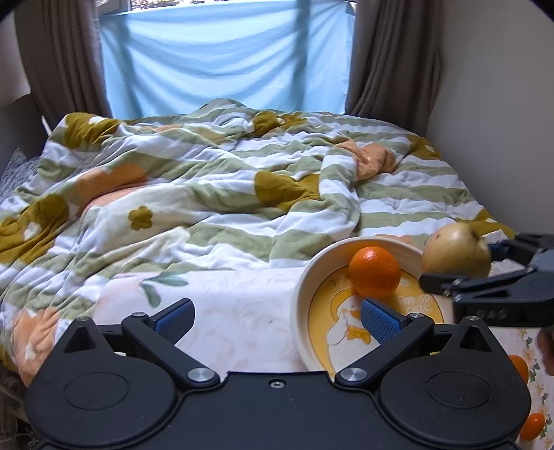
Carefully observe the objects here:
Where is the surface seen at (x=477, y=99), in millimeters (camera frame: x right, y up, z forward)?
(825, 589, 696)

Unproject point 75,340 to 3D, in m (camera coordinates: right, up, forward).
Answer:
(-0.075, -0.037, 0.069)

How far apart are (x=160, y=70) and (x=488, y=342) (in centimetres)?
148.8

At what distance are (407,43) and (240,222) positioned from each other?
3.887 ft

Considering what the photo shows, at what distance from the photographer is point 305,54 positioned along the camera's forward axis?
1.062 meters

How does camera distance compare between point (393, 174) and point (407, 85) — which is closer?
point (393, 174)

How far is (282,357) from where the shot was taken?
0.755 feet

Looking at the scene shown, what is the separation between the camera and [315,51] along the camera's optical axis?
3.445 ft

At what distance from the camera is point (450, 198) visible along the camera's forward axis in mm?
693

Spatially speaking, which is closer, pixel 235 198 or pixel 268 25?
pixel 235 198

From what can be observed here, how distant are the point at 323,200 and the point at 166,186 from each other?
15.57 inches

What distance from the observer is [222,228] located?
0.589m

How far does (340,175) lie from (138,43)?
1221 millimetres

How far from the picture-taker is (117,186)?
639 mm

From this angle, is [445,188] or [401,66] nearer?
[445,188]

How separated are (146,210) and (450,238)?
609mm

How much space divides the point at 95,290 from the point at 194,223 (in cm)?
28.8

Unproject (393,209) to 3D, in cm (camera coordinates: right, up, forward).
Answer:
(32.9, 9.2, 67.7)

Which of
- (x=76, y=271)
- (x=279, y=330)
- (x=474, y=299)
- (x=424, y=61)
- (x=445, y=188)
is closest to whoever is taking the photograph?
(x=474, y=299)

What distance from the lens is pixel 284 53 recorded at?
1.047 meters

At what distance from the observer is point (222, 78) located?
3.638 ft

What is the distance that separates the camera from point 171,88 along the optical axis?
3.605 feet

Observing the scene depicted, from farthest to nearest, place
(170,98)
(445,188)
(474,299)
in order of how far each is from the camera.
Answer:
(170,98)
(445,188)
(474,299)
